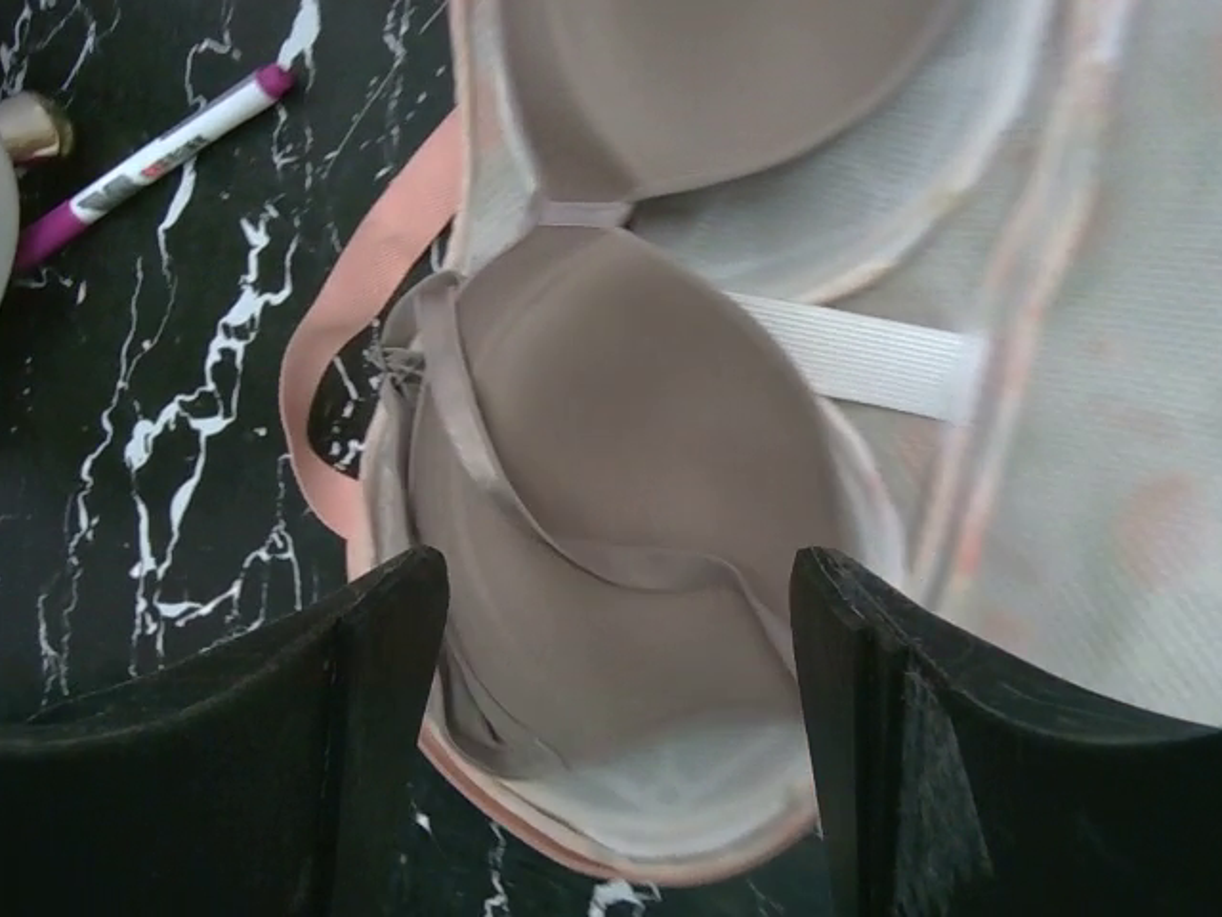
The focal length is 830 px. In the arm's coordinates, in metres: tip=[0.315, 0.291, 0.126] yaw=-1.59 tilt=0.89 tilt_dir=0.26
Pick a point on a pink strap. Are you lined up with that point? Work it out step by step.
Pink strap: pixel (405, 220)
Going straight down, the gripper lands at: (719, 519)
Offset right in the image ≈ -0.111 m
Offset up in the image ≈ 0.094 m
Image right, in the arm's axes = (cos(yaw), sin(yaw)) = (cos(-1.59), sin(-1.59)) = (-0.019, -1.000)
Image up, in the arm's axes = (-sin(yaw), cos(yaw)) = (1.000, -0.019)
Move = offset right × image right + offset up × image up = -0.111 × (-0.019, -1.000) + 0.094 × (1.000, -0.019) = (0.096, 0.109) m
Goal = tip + move = (0.315, 0.291) + (0.096, 0.109) = (0.411, 0.400) m
Length of the move = √(0.096² + 0.109²) = 0.145 m
Lined up (within 0.02 m)? 0.145 ≥ 0.02, so no
